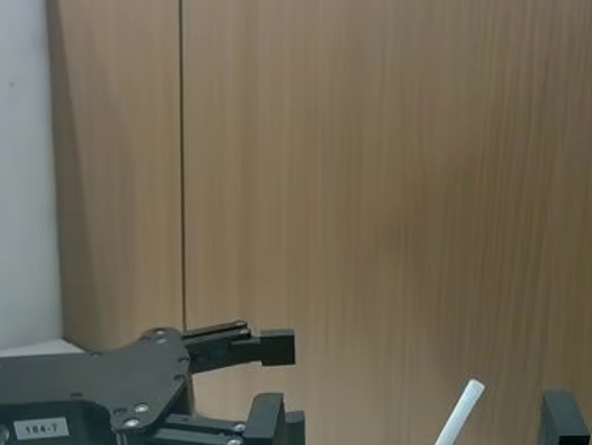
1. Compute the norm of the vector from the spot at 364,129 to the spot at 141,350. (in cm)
26.7
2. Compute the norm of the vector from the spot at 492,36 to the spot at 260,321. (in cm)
35.8
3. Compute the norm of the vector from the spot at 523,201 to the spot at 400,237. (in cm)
11.2
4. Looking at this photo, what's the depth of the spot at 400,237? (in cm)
47.9
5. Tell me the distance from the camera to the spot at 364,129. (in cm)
49.6
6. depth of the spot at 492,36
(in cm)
40.2
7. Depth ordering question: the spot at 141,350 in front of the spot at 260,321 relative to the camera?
yes
